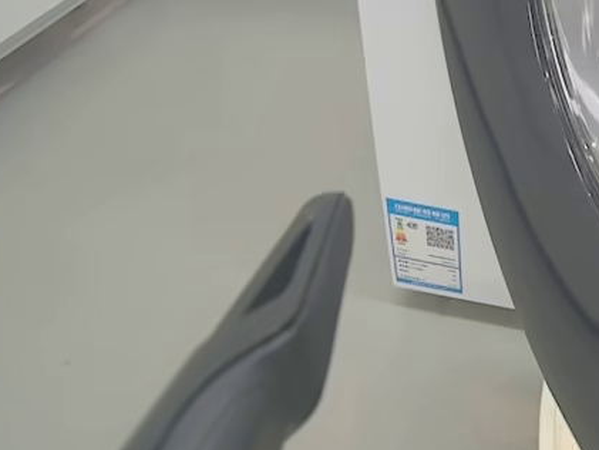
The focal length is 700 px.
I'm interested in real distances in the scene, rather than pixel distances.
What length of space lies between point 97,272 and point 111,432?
19.1 centimetres

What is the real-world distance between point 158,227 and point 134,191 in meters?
0.072

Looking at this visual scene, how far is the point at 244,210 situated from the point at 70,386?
0.770 ft

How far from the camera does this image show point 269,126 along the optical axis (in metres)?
0.922

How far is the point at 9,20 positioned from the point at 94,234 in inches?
15.11

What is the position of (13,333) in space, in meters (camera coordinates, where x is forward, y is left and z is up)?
(0.762, 0.255, -0.096)

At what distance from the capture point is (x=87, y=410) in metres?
0.684

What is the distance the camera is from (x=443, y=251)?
0.613m

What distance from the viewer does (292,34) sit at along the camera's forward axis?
3.472 ft

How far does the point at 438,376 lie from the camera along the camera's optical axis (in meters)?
0.632

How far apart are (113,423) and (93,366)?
0.071 meters

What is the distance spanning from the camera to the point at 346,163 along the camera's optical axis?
84.4 centimetres

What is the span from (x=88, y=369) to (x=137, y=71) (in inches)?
18.99

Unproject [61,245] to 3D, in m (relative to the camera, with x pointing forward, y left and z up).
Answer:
(0.838, 0.241, -0.017)

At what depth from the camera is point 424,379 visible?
63.3 cm

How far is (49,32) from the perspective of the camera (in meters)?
1.169

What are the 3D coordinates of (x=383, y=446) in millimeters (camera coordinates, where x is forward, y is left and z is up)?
(599, -71, -178)

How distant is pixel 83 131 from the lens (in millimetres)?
978
